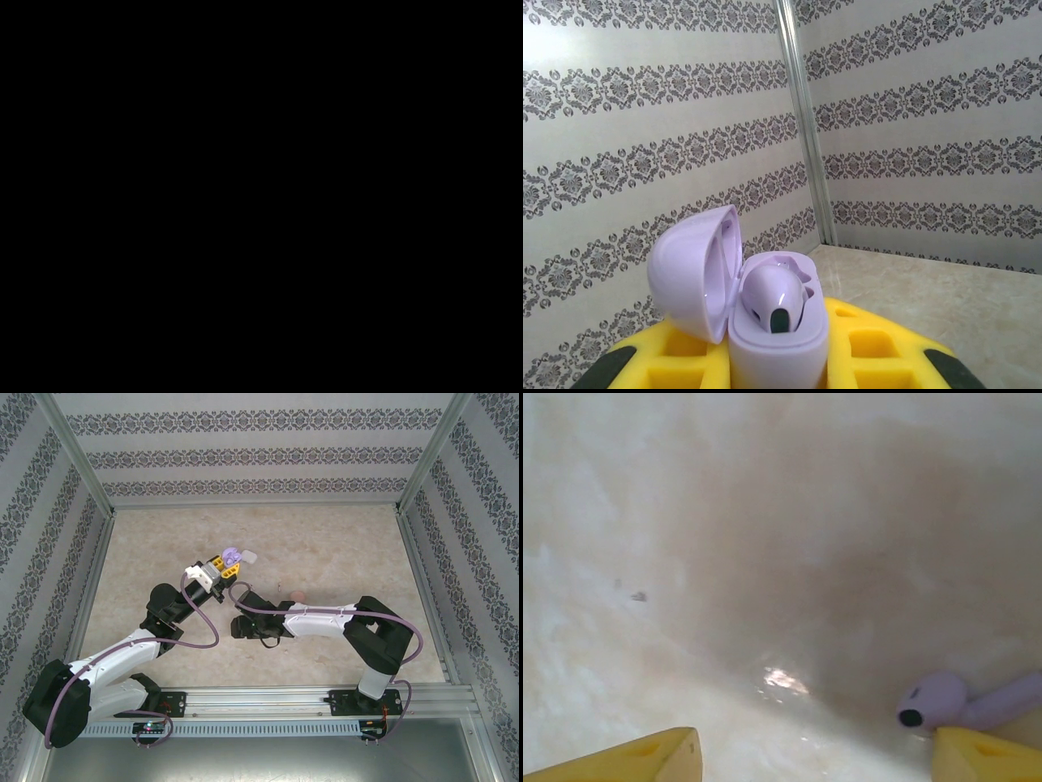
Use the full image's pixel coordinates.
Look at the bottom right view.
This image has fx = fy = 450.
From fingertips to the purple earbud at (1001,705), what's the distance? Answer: I estimate 4.2 cm.
